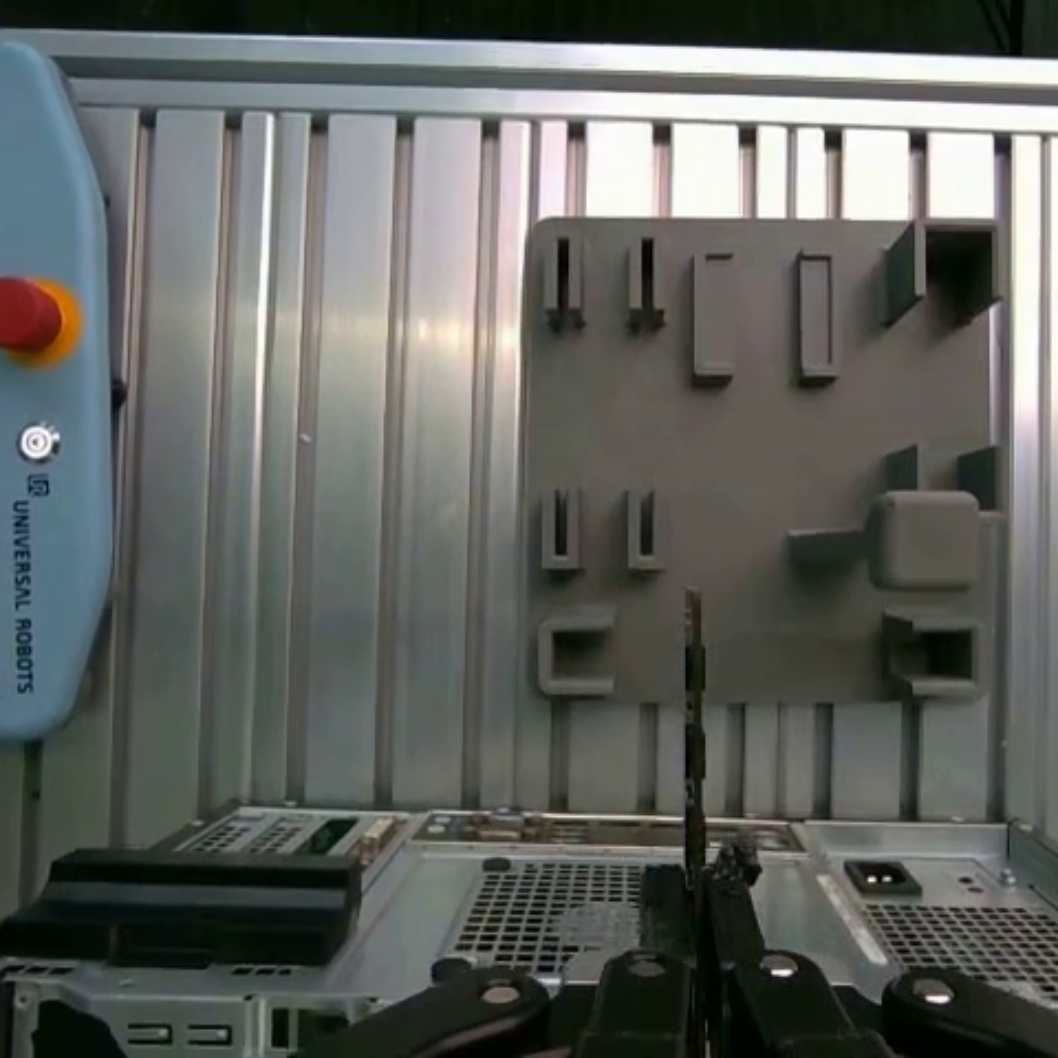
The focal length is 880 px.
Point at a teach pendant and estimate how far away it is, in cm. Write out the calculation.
Position in the image: (1, 397)
Endpoints: (24, 47), (24, 739)
Apparent span = 739 - 47 = 692 px
True span: about 28.9 cm
Distance = focal length * true span / apparent span = 880 * 28.9 / 692 = 36.8 cm
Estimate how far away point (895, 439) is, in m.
0.390
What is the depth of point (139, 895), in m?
0.250
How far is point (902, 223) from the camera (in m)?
0.395
